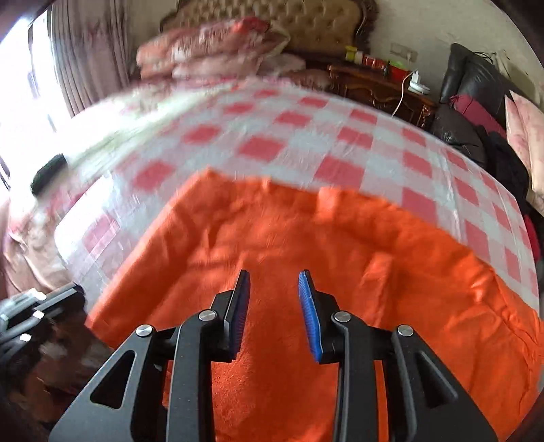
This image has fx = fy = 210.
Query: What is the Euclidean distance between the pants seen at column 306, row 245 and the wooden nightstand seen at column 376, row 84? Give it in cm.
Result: 103.1
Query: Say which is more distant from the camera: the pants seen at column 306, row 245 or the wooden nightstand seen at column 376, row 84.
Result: wooden nightstand
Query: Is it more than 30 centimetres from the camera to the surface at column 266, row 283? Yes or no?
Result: no
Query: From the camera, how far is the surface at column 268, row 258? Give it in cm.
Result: 16.7
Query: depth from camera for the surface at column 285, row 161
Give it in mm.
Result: 263
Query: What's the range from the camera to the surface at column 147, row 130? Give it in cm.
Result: 59.8
